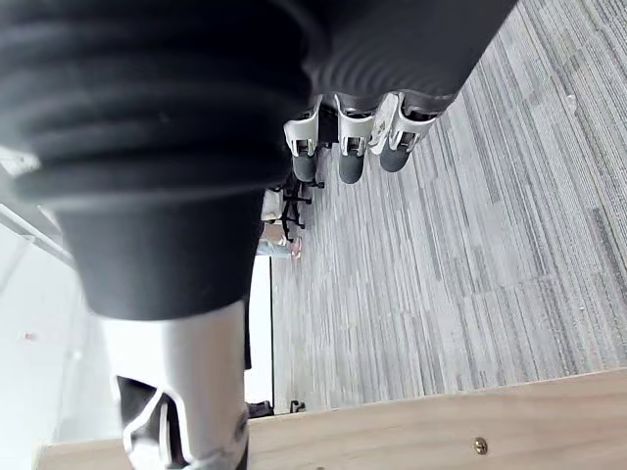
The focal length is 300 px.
Please tell me whether the spot at (506, 352) or the spot at (598, 209) is farther from the camera. Answer in a sentence.
Answer: The spot at (506, 352) is deeper.
Please tell me whether the spot at (295, 16) or the spot at (611, 184) is farther from the camera. Answer in a sentence.
Answer: The spot at (611, 184) is deeper.
What's the camera's distance to the spot at (601, 85), in mm? No need to be exact. Tell me briefly.
Answer: Looks like 636 mm.
what is distance between the spot at (611, 184) and the spot at (601, 85)
(in mm) No need to be exact. Tell me briefly.
Answer: About 228 mm.
Distance between the spot at (295, 16) and the spot at (606, 342) please
(in mm) No need to be exact. Answer in a sentence.
Answer: That's roughly 872 mm.
Give me the range from the camera to the spot at (598, 99). (in mm) No need to be exact. Tell me briefly.
Answer: Estimated at 643 mm.
